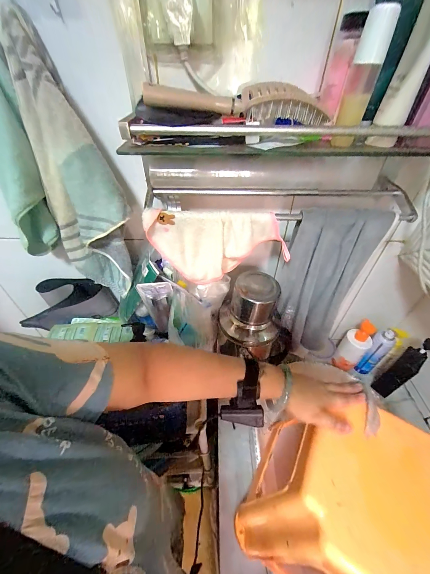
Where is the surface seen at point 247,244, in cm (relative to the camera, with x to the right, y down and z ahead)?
(5.8, -7.7, 42.5)

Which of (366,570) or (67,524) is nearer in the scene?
(67,524)

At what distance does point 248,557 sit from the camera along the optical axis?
1.538 feet

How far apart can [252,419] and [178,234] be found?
329mm

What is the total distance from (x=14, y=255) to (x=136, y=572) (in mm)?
657

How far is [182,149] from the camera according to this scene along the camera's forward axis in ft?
1.10

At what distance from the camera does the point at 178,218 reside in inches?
15.60

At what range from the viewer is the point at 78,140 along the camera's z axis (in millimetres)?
366

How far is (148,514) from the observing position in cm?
27.4

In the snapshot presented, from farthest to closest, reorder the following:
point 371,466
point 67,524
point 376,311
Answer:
point 376,311 > point 371,466 > point 67,524

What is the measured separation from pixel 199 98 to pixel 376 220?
1.100ft

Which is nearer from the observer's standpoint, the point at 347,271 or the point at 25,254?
the point at 347,271

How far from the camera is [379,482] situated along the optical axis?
33.2 centimetres

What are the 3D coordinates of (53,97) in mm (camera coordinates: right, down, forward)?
(-234, -273, 340)

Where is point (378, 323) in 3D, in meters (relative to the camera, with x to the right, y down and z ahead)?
(0.537, 0.121, 0.773)

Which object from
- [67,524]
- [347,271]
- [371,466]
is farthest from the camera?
[347,271]

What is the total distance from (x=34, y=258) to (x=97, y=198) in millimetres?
319

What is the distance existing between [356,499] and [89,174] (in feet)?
2.05

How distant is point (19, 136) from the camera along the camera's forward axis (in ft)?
1.20

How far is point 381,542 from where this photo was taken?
11.33 inches

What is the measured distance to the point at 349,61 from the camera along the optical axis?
1.017ft

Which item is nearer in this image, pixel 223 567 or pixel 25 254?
pixel 223 567

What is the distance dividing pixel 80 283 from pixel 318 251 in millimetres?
603
